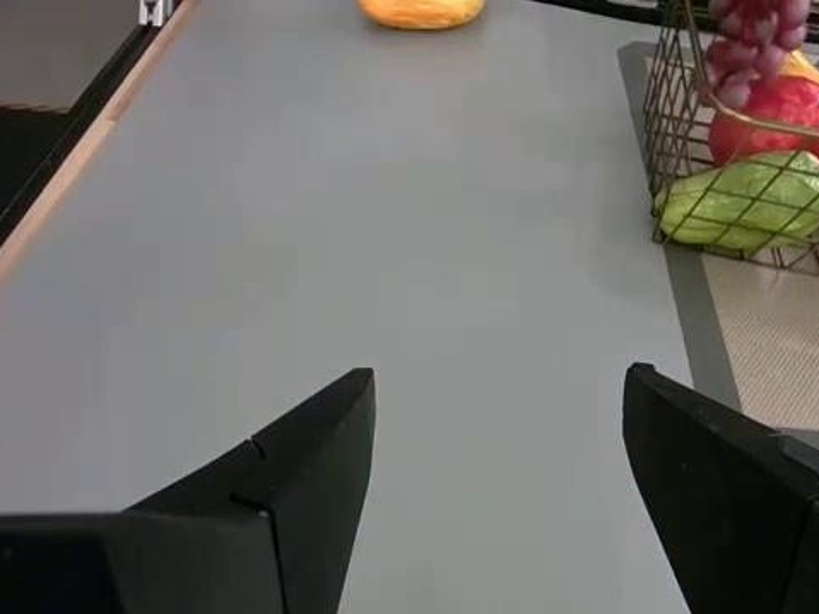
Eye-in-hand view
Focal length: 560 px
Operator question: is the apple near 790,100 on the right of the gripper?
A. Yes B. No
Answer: A.
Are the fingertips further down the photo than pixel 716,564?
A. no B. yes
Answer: A.
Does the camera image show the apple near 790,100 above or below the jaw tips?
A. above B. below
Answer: A.
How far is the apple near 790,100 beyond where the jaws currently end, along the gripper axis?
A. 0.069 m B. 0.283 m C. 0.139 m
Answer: B.
